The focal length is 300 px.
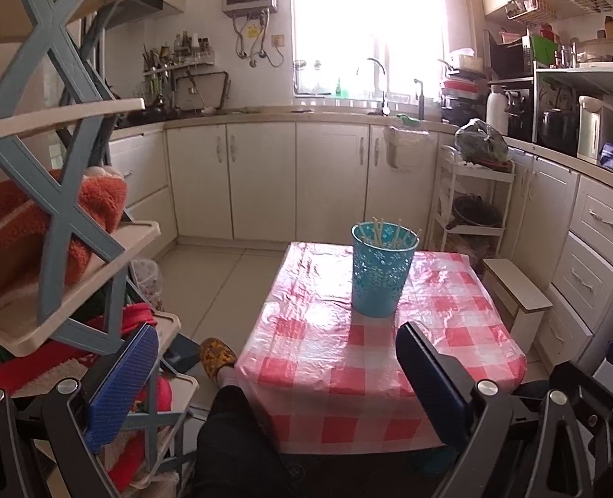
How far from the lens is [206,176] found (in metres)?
1.53

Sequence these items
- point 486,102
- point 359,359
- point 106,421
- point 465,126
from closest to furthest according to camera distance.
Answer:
point 106,421 → point 359,359 → point 465,126 → point 486,102

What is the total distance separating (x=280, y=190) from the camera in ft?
5.05

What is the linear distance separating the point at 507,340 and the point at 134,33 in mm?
2568

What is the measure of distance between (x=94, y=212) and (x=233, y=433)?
35.3cm

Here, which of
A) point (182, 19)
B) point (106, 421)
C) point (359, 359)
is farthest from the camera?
point (182, 19)

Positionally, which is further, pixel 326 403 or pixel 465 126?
pixel 465 126

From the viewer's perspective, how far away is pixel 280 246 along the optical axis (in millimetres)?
1695

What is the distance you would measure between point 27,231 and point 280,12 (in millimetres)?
2078

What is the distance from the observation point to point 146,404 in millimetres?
319

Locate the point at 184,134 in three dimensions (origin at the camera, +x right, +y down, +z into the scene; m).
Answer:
(-0.653, -0.627, 1.429)

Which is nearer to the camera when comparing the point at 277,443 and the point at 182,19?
the point at 277,443

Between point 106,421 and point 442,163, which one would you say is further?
point 442,163

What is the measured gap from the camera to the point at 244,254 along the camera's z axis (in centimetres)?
167.9

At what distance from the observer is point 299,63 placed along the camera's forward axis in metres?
1.71

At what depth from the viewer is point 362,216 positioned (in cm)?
155.9

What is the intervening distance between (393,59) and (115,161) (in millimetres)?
1806

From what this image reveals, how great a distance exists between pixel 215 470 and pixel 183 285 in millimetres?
1204

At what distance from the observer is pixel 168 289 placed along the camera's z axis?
1334 mm

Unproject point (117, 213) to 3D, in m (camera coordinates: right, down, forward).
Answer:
(-0.212, -0.040, 0.283)

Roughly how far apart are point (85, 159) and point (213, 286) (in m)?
1.25

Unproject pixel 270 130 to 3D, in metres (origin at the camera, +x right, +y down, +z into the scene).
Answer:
(-0.174, -0.597, 1.400)

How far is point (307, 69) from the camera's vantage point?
1.74m
